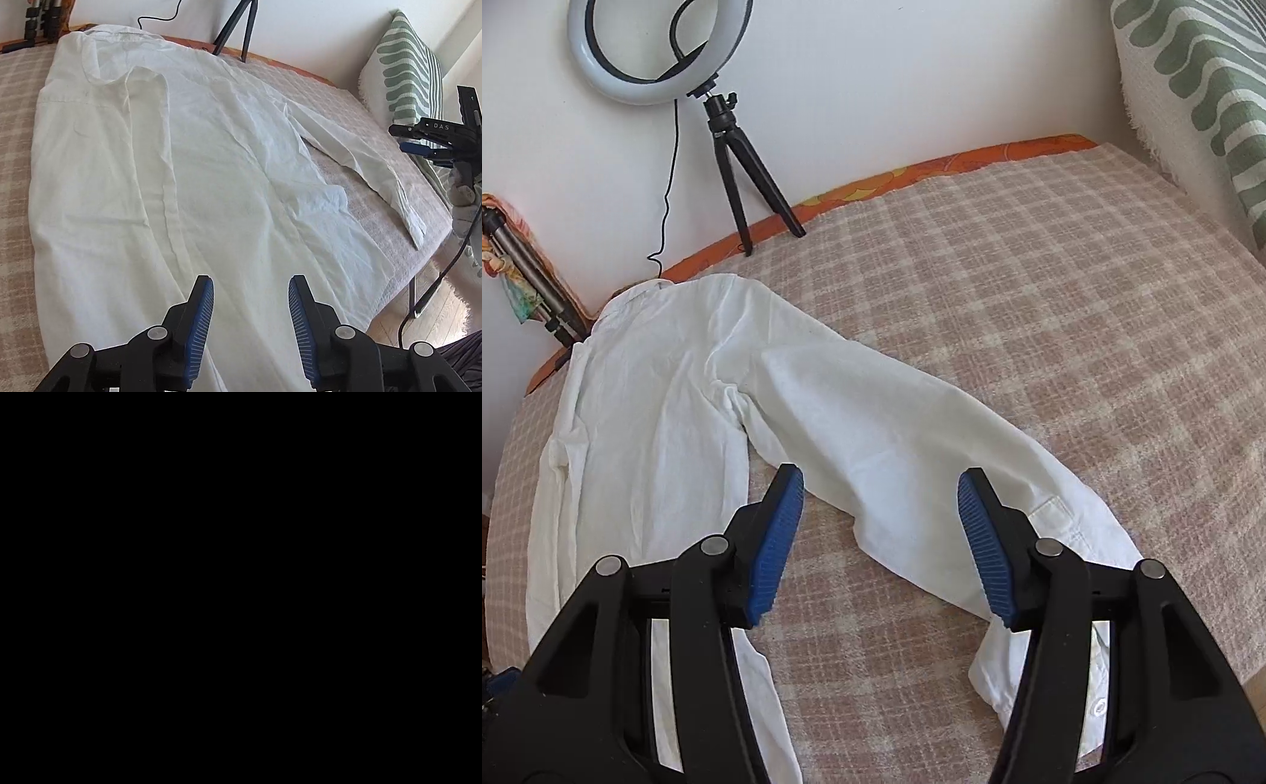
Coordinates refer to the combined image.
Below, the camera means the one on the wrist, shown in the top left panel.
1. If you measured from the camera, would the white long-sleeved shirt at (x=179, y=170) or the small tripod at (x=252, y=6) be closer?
white long-sleeved shirt
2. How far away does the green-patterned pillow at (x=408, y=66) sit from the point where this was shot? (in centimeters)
70.0
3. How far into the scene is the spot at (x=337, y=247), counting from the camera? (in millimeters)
279
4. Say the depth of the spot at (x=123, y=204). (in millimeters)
187
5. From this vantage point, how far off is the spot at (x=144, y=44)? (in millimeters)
392
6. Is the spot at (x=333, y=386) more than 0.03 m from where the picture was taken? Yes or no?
yes
